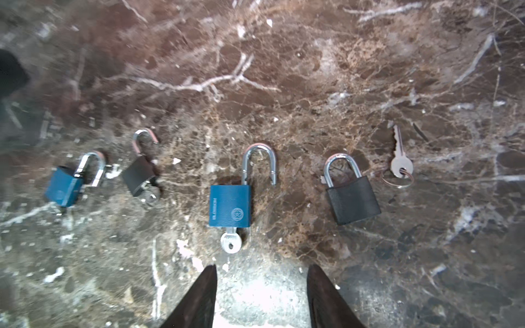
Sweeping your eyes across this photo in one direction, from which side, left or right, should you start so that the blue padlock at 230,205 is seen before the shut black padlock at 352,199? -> left
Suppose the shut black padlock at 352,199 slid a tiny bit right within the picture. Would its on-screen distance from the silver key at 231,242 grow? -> yes
